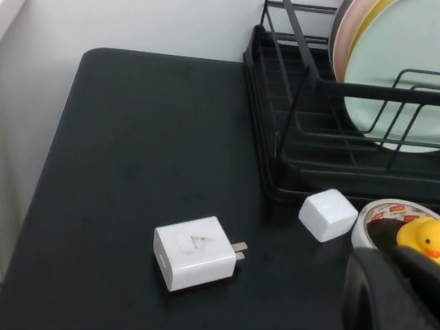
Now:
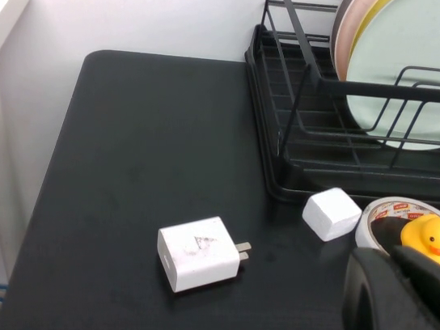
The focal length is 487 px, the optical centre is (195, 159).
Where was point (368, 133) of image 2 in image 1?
[365, 135]
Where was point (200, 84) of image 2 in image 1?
[198, 84]
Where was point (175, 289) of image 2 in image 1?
[170, 289]
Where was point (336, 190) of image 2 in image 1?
[333, 191]
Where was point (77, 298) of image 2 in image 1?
[72, 296]
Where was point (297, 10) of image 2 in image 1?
[296, 12]
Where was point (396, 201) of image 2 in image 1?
[392, 203]
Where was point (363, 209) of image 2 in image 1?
[359, 211]
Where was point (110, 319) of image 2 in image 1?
[105, 317]
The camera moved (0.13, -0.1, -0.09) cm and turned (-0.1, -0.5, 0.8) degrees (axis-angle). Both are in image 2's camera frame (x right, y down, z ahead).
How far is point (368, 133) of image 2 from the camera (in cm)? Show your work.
Match in image 1: (365, 135)
Lens distortion: small
Without the rotation = (365, 135) rotated by (0.1, 0.5, -0.8) degrees = (369, 132)
Disparity in x = 369 - 368 = 1 px, too small to triangulate
Depth: about 56.6 cm
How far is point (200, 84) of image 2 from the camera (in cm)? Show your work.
Match in image 1: (198, 84)
Lens distortion: small
Without the rotation = (198, 84) rotated by (0.1, 0.5, -0.8) degrees = (201, 83)
Disparity in x = 201 - 200 = 1 px, too small to triangulate
Depth: about 65.2 cm
